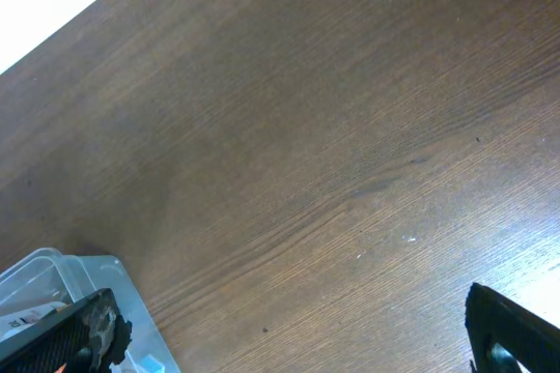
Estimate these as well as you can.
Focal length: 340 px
The Euclidean distance from the gripper fingertips to the container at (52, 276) is 32.6 centimeters.
